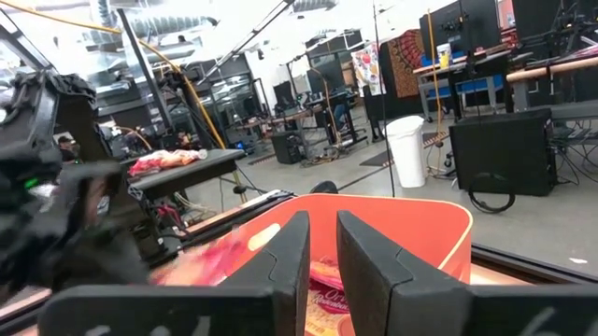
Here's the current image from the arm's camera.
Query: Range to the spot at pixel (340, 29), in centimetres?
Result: 493.4 cm.
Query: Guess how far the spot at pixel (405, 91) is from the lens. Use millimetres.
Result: 3747 mm.
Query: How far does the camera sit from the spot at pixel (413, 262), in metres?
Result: 0.068 m.
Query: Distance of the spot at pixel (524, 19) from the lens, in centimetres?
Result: 252.8 cm.
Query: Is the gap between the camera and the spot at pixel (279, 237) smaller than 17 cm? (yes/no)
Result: Yes.
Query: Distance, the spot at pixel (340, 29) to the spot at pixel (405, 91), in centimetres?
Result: 188.9 cm.
